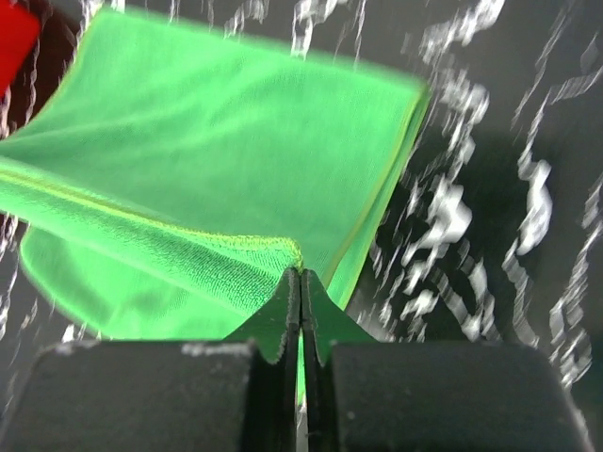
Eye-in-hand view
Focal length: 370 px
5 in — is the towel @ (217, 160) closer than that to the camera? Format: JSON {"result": false}
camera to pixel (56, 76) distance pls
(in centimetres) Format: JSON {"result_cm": 36.2}
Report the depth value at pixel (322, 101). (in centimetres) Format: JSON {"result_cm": 27.7}
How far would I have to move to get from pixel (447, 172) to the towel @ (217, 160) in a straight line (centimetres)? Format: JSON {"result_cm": 17.4}
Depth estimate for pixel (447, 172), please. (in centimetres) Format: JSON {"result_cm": 25.0}
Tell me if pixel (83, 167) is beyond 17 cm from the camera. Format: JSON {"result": true}
